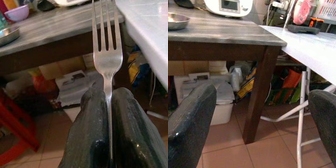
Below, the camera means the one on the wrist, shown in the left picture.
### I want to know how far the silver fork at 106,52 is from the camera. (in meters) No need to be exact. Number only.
0.13

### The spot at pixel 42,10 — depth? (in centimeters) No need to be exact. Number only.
102

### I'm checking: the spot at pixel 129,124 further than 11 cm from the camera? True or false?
false

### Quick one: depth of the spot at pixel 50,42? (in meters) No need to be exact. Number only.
0.51

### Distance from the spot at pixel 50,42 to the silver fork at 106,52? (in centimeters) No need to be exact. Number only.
42

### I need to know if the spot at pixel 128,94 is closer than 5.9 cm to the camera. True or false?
false

